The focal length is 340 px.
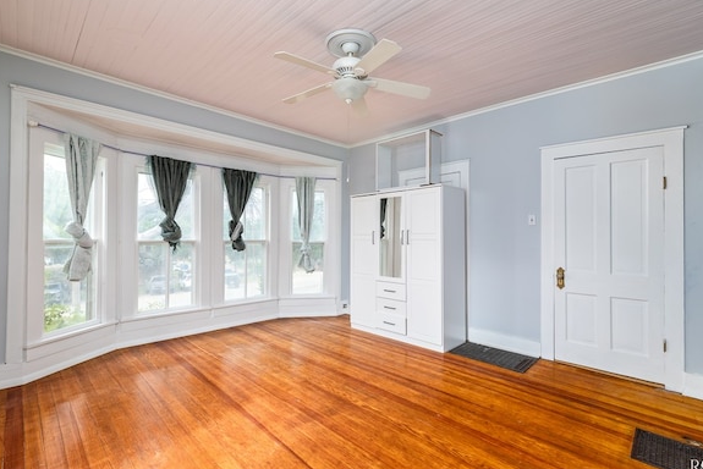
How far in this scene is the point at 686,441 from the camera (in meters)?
2.08

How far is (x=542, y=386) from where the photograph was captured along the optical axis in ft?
9.33

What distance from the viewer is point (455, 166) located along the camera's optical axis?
411 centimetres

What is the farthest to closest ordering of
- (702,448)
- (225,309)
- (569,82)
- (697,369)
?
(225,309) > (569,82) > (697,369) > (702,448)

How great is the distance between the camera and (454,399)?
261 cm

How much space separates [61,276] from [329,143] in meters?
3.62

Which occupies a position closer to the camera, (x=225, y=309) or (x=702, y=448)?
(x=702, y=448)

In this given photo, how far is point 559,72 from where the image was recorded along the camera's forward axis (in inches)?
118

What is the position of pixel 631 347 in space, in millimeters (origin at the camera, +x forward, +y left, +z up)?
(2997, -2465, -996)

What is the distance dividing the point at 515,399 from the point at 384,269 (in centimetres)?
206

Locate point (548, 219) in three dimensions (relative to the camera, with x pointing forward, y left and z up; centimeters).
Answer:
(343, -198, 15)

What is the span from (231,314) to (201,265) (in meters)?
0.79

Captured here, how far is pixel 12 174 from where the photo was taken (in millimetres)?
2750

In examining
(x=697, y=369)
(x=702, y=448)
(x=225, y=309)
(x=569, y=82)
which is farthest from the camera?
(x=225, y=309)

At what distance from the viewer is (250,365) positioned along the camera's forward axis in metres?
3.26

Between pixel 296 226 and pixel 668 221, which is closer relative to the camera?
pixel 668 221

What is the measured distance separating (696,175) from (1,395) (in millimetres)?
5661

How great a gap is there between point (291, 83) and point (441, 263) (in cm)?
238

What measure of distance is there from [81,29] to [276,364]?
3108 millimetres

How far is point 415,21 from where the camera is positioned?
7.53 ft

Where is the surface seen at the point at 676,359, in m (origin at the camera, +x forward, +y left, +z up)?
(2.76, -2.64, -1.02)

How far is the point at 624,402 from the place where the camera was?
2.58 meters

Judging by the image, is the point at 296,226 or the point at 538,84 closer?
the point at 538,84
